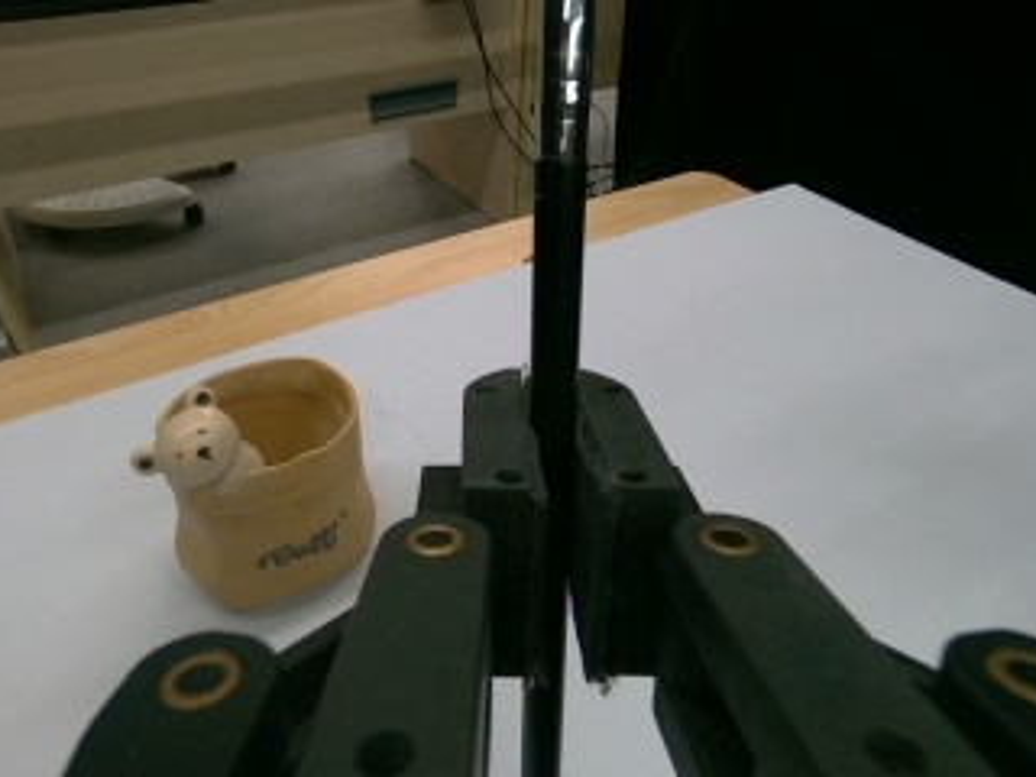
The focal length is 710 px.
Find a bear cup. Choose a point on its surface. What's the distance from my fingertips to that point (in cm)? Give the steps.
Where the fingertips would meet: at (531, 433), depth ≈ 11.4 cm
Bear cup: at (270, 477), depth ≈ 25.1 cm
Forward = object depth - fingertip depth = 25.1 - 11.4 = 13.7 cm
Right of the fingertips ≈ -8.1 cm
Down from the fingertips ≈ 2.5 cm
Distance = √(forward² + right² + down²) = √(13.7² + (-8.1)² + 2.5²) = 16.1 cm
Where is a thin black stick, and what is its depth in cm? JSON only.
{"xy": [558, 292], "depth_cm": 9.0}
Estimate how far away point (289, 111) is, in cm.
142.0
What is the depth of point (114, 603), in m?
0.29
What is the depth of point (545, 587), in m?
0.10
